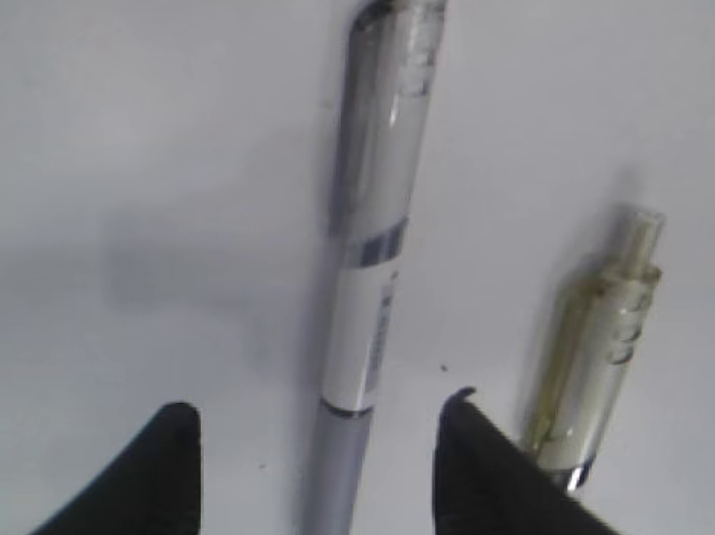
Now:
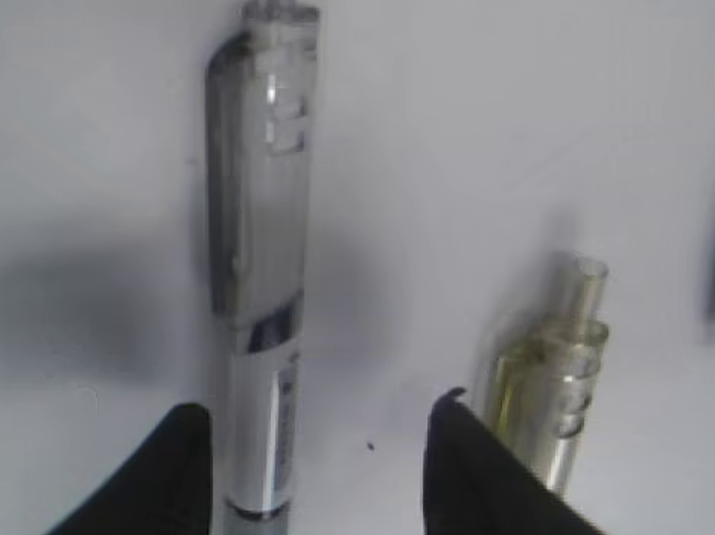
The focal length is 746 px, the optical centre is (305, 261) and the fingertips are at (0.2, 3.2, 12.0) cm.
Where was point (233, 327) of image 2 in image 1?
[345, 246]
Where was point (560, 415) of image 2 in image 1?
[613, 344]
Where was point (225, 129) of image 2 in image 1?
[363, 74]
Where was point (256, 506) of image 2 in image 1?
[349, 406]
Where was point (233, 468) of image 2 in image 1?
[331, 371]
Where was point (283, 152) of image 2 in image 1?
[409, 96]
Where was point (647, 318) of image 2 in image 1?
[694, 267]
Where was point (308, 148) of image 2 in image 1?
[428, 93]
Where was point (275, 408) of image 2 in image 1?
[374, 319]
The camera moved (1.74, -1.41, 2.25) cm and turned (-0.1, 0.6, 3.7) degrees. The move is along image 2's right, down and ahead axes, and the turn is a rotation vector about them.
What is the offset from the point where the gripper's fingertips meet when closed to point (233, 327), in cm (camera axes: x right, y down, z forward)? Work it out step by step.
Same point in image 1: (345, 246)
Lens distortion: small
With the camera's turn undone = (345, 246) rotated by (0.1, -0.6, -3.7) degrees = (336, 242)
Parallax in x = 336 - 233 = 103 px
Pixels from centre = 336 - 305 = 31 px
Depth = (focal length * move right - pixels from centre * move ahead) / parallax = (746 * 1.74 - 31 * 2.25) / 103 = (1298.04 - 69.75) / 103 = 1228.29 / 103 = 11.9 cm
Right of the camera = (x - centre x) * depth / focal length = (233 - 305) * 11.9 / 746 = -1.1 cm
Down from the camera = (y - centre y) * depth / focal length = (327 - 261) * 11.9 / 746 = 1.1 cm
Offset = (right, down, depth) - fingertips = (-1.1, 1.1, 11.9) - (0.2, 3.2, 12.0) = (-1.3, -2.1, -0.1) cm
Between the fingers? no
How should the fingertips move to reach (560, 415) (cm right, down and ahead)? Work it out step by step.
Same point in image 1: (613, 344)
Lens distortion: small
With the camera's turn undone = (613, 344) rotated by (0.1, -0.6, -3.7) degrees = (608, 323)
Parallax in y = 323 - 415 = -92 px
Pixels from centre = 323 - 261 = 62 px
Depth = (focal length * move down - pixels from centre * move ahead) / parallax = (746 * (-1.41) - 62 * 2.25) / (-92) = (-1051.86 - 139.5) / (-92) = -1191.36 / (-92) = 12.9 cm
Right of the camera = (x - centre x) * depth / focal length = (560 - 305) * 12.9 / 746 = 4.4 cm
Down from the camera = (y - centre y) * depth / focal length = (415 - 261) * 12.9 / 746 = 2.7 cm
Offset = (right, down, depth) - fingertips = (4.4, 2.7, 12.9) - (0.2, 3.2, 12.0) = (4.2, -0.5, 0.9) cm
Between the fingers? maybe
